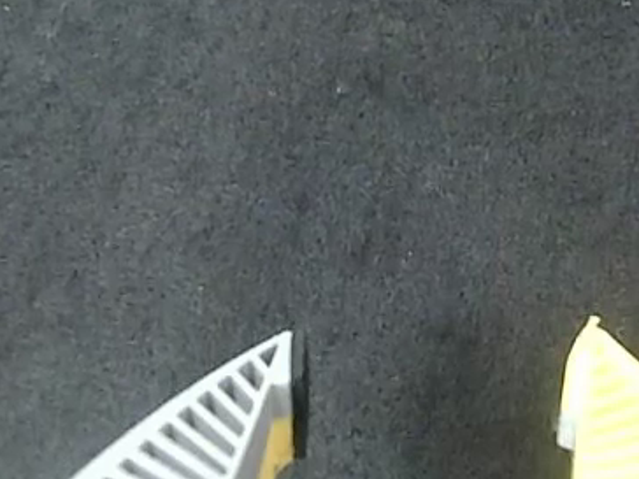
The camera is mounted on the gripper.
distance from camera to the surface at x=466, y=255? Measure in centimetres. Close to 17.0 cm.
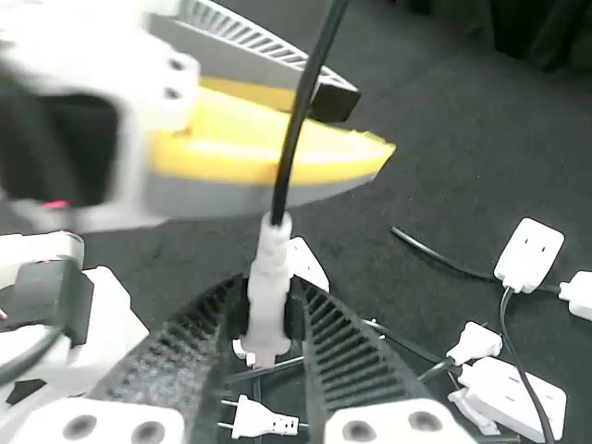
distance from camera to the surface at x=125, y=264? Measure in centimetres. Close to 33.7 cm.
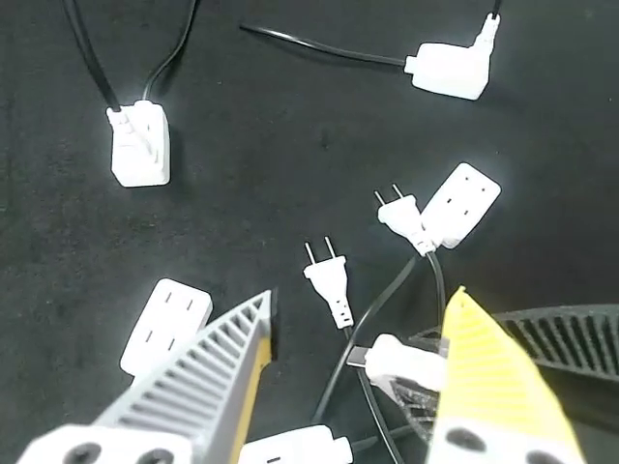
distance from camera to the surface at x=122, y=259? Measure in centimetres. Close to 25.5 cm.
